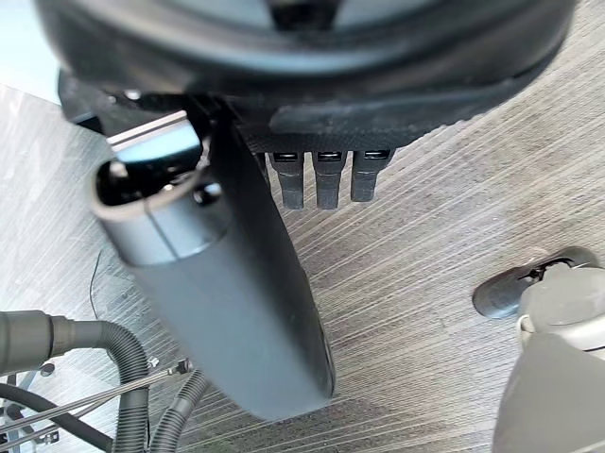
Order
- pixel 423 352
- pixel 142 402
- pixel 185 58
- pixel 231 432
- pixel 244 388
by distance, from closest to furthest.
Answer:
pixel 185 58
pixel 244 388
pixel 142 402
pixel 423 352
pixel 231 432

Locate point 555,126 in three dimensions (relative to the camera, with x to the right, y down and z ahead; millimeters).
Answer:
(451, -185, 512)

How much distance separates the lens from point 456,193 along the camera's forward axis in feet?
1.918

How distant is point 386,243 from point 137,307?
973 millimetres

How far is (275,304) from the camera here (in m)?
0.063

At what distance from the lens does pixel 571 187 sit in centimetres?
49.5

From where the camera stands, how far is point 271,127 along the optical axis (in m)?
0.074

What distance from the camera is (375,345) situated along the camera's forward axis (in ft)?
2.119

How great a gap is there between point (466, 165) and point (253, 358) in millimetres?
635

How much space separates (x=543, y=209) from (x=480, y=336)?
26.1 centimetres

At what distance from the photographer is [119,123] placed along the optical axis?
0.053 metres

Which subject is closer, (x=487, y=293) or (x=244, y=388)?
(x=244, y=388)

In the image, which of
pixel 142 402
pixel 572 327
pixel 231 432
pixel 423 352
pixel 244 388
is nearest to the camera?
pixel 244 388

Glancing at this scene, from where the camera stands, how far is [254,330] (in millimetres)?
61

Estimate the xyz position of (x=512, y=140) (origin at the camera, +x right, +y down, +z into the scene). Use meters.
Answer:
(0.394, -0.170, 0.543)

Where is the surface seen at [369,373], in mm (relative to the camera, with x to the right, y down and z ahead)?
(144, 325, 649)

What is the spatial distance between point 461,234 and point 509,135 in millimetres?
207

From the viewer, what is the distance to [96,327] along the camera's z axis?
467 mm

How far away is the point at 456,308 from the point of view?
0.572m

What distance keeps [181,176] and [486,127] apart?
0.667 metres

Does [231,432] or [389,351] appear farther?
[231,432]

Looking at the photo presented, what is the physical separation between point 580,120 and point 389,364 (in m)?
0.589

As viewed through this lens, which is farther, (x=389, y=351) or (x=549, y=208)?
(x=389, y=351)
